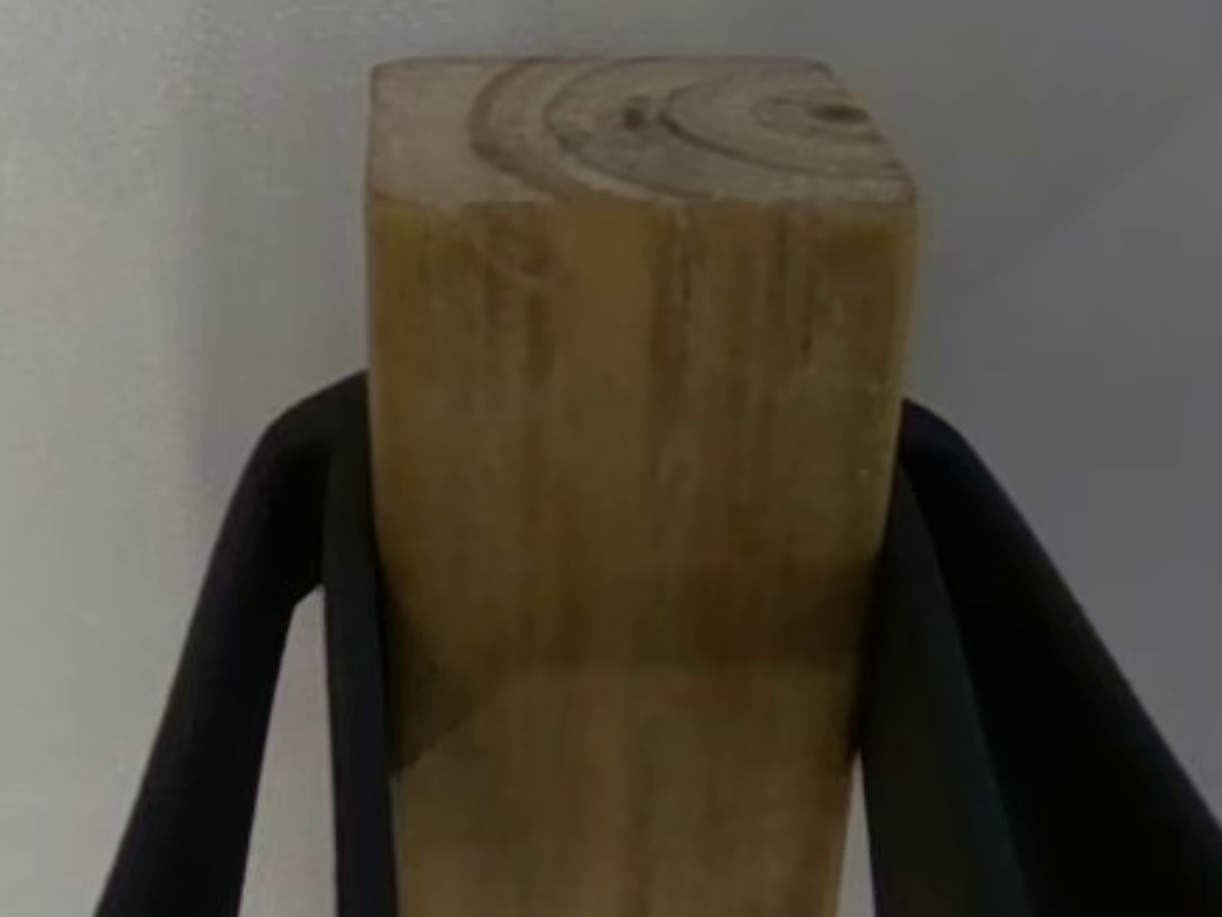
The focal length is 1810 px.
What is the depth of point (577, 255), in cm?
9.3
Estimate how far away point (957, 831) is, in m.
0.084
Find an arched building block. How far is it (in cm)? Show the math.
Position in the image: (633, 549)
Edges: (381, 554), (876, 554)
Span in the image = 876 - 381 = 495 px
True span ≈ 2.8 cm
Distance = focal length * true span / span in the image = 1810 * 2.8 / 495 = 10.2 cm
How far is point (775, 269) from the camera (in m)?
0.094
